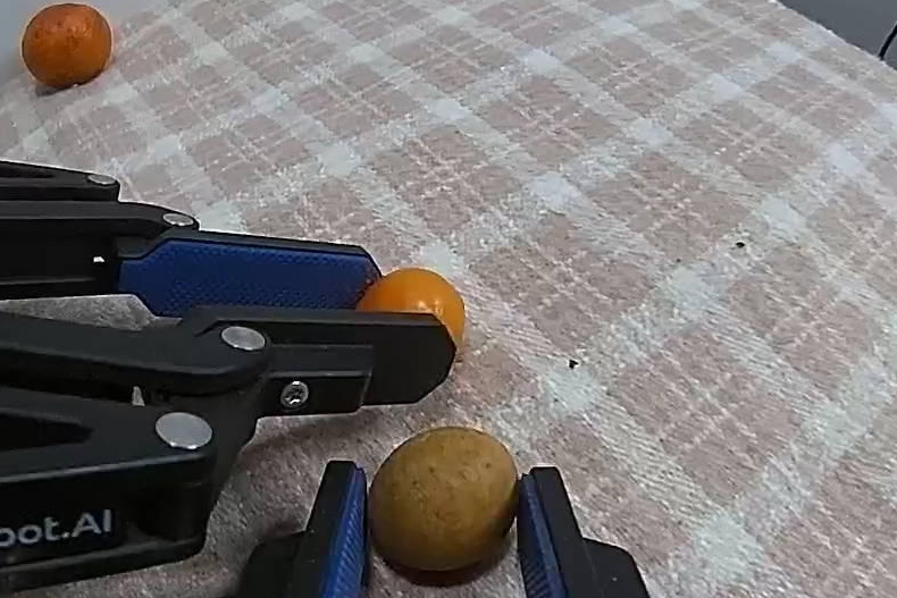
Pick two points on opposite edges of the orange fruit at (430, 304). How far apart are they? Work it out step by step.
Actual size ≈ 2.1 cm
Edges: (375, 282), (465, 319)
Apparent size = √((465 − 375)² + (319 − 282)²) = 97 px
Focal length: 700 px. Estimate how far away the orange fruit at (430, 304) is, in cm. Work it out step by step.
Distance = focal length × actual size ÷ apparent size = 700 × 2.1 ÷ 97 = 15.2 cm
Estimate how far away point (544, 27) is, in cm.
23.6
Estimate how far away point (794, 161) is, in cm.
18.4
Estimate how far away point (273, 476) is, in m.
0.14
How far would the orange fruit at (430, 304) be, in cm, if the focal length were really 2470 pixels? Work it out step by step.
Distance = focal length × actual size ÷ apparent size = 2470 × 2.1 ÷ 97 = 53.5 cm
